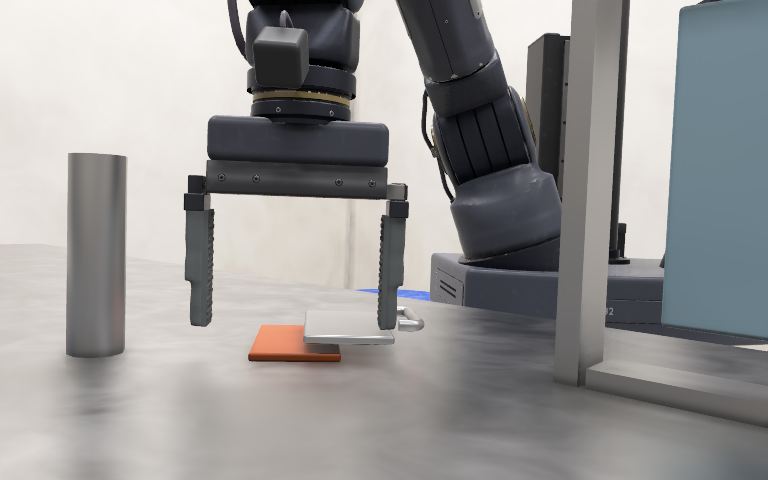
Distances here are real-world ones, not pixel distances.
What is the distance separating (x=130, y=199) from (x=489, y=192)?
2919 millimetres

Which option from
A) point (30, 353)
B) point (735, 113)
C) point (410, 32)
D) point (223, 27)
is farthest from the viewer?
point (223, 27)

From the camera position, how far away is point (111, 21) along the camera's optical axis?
3180mm

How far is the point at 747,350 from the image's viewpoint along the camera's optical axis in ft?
1.650

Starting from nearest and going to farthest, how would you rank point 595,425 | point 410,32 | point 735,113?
point 595,425 → point 735,113 → point 410,32

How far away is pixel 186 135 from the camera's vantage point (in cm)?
354.4

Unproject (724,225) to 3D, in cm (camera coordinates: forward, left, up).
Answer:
(34.1, -18.2, 0.8)

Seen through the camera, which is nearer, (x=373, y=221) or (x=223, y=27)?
(x=223, y=27)

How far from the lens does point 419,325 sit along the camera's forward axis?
440 millimetres

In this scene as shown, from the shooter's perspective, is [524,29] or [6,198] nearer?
[6,198]

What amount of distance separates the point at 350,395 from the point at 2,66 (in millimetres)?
3098

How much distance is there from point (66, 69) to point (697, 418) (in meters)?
3.298

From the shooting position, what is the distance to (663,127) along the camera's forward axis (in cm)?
323.3

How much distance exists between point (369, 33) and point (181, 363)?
4.346 m

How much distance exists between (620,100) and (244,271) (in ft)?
10.685

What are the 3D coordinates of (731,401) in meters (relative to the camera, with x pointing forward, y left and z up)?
(0.326, -0.178, -0.083)

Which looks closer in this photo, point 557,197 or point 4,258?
point 557,197

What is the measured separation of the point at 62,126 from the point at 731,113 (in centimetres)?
322.3

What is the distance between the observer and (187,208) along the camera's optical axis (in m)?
0.398

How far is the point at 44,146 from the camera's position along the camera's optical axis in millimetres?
2972

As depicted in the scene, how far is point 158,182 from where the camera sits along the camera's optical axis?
3430 mm

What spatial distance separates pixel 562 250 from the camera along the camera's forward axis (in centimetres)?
38.3

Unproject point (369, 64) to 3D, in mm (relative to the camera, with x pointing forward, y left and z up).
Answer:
(4476, 102, 1231)
